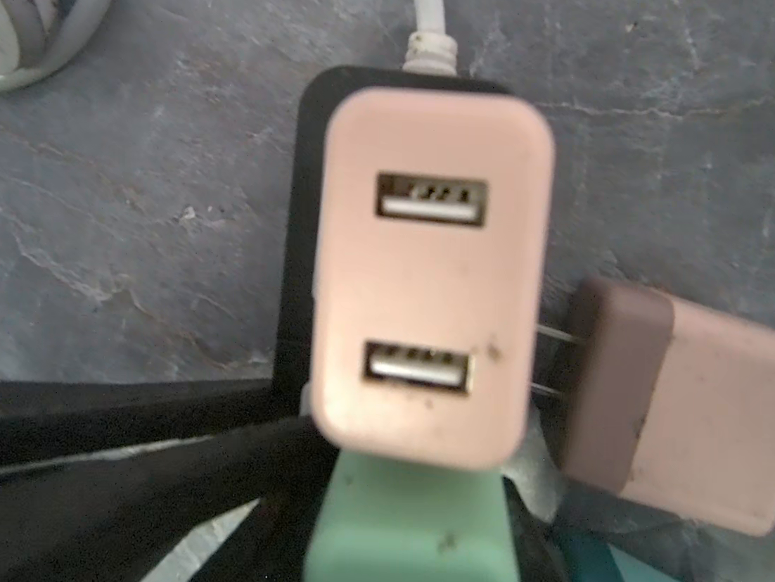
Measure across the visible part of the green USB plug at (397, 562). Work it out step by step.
Real size: about 2.8 cm
Opposite edges: (304, 562), (517, 562)
Size in pixels = 517 - 304 = 213 px
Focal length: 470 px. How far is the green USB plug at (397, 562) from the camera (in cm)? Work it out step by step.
Depth = focal length * real size / size in pixels = 470 * 2.8 / 213 = 6.2 cm
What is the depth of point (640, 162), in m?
0.12
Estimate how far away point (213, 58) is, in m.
0.14
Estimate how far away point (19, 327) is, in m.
0.15
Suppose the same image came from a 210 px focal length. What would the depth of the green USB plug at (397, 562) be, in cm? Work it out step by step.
Depth = focal length * real size / size in pixels = 210 * 2.8 / 213 = 2.8 cm
